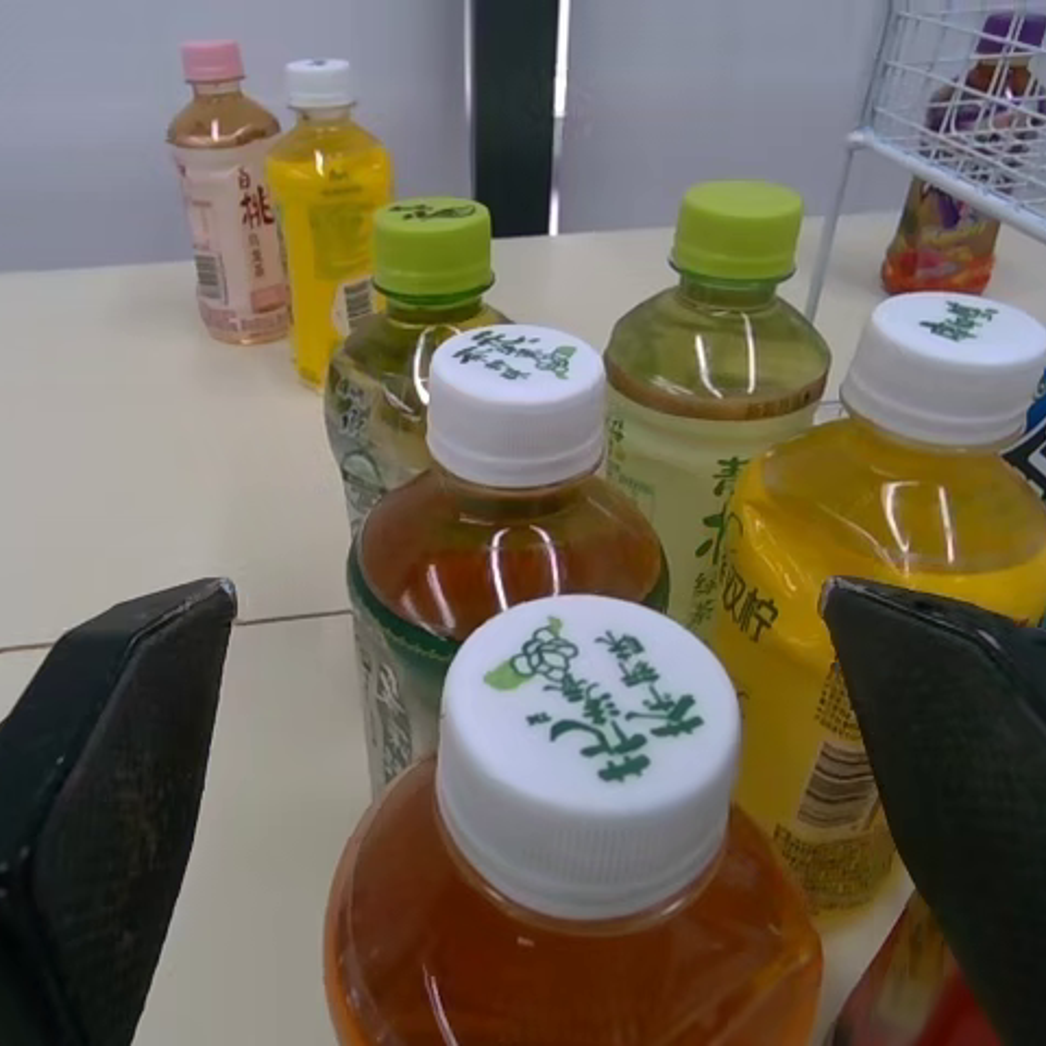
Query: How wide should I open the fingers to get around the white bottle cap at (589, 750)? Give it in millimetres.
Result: 28
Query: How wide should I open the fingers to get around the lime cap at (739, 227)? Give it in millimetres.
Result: 27
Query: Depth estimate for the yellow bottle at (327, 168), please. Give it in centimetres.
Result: 38.5
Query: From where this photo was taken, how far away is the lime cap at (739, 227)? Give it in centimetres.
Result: 19.9
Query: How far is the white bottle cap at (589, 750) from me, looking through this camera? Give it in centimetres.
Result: 7.8
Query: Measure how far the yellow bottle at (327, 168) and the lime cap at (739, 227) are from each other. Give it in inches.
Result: 9.5
